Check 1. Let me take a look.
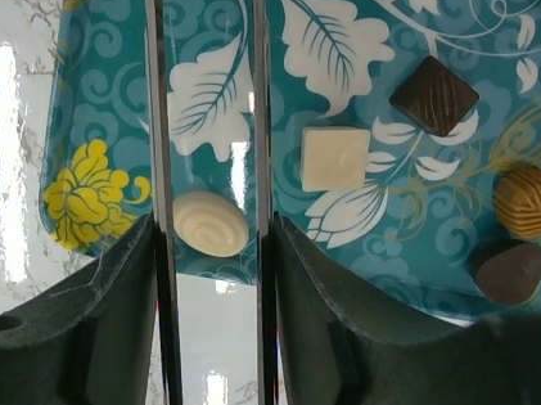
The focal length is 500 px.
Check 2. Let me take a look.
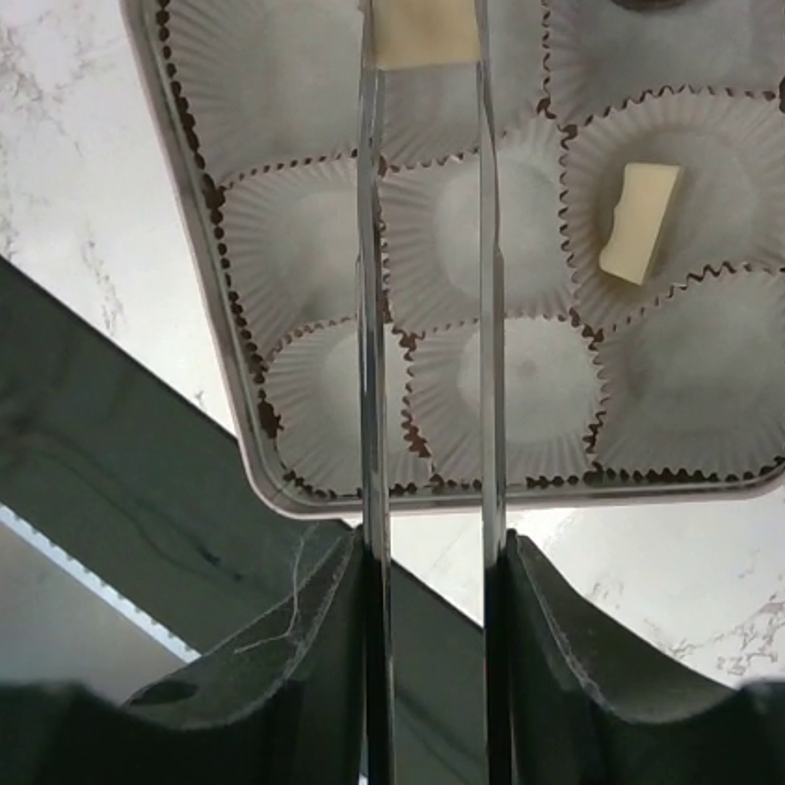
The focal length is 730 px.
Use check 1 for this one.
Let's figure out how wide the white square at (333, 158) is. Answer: 3 centimetres
